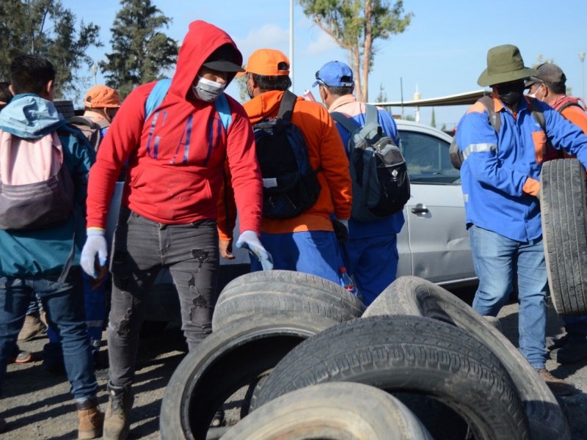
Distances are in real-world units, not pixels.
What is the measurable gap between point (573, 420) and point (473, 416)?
2.02 meters

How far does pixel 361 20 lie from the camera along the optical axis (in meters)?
30.2

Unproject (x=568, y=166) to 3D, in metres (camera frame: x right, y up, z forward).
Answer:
(1.62, 0.32, 4.40)

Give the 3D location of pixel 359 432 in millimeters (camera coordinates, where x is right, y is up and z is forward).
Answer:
(185, -591, 2078)

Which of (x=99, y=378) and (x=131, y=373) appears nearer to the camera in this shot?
(x=131, y=373)

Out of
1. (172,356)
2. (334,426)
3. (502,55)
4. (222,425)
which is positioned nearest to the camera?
(334,426)

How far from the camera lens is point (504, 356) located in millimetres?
3459

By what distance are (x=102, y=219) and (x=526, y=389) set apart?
84.8 inches

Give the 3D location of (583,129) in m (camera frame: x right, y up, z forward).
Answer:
(2.08, 0.65, 5.34)

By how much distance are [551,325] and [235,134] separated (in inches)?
153

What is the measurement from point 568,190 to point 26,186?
3026 mm

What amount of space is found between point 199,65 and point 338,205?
1247mm

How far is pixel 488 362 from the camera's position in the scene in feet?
8.29

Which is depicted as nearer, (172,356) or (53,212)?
(53,212)

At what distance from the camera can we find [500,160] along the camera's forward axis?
4.59 m

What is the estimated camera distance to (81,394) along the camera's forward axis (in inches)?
162

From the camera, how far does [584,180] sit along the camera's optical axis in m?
4.42

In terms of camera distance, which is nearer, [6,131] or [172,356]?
[6,131]

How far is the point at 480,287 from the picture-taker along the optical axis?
4777mm

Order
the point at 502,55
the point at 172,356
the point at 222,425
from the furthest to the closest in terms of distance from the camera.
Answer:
the point at 172,356 > the point at 502,55 > the point at 222,425

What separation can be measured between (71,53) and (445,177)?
3091 centimetres

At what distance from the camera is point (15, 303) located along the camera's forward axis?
4.07 meters

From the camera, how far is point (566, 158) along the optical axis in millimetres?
4555
